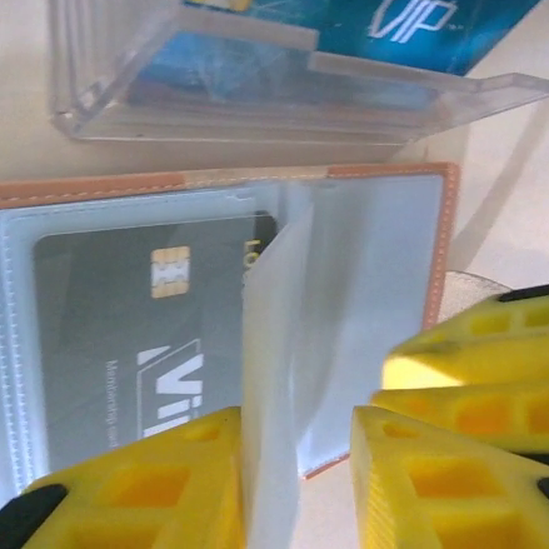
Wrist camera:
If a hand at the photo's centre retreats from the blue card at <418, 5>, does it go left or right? left
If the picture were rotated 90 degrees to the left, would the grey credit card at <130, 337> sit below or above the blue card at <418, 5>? below
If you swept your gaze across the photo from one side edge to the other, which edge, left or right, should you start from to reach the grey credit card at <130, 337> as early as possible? left
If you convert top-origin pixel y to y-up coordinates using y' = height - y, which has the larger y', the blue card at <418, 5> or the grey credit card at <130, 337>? the blue card
